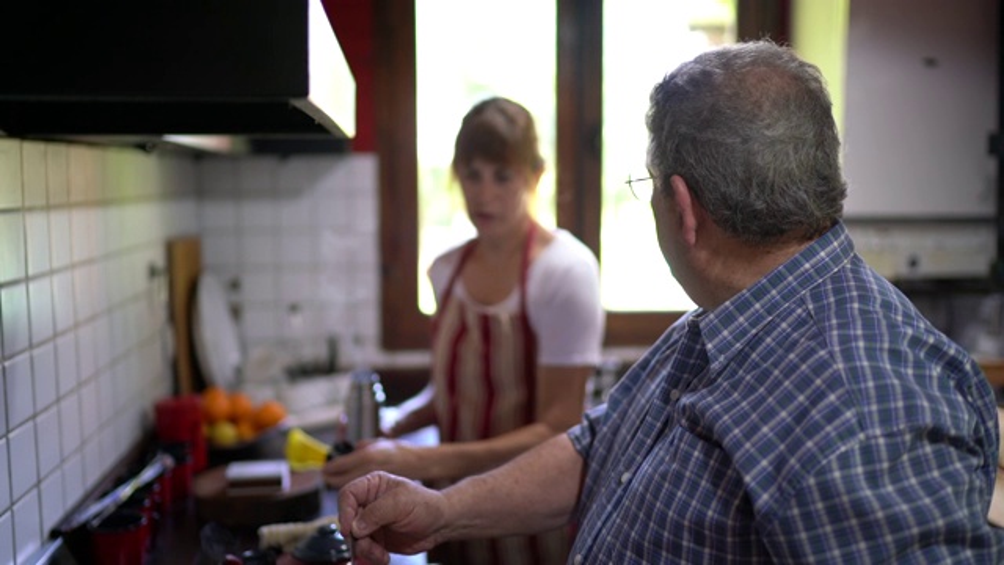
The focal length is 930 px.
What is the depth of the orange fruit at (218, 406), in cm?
220.7
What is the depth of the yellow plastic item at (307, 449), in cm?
201.0
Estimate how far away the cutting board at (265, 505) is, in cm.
165.7
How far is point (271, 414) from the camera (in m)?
2.283
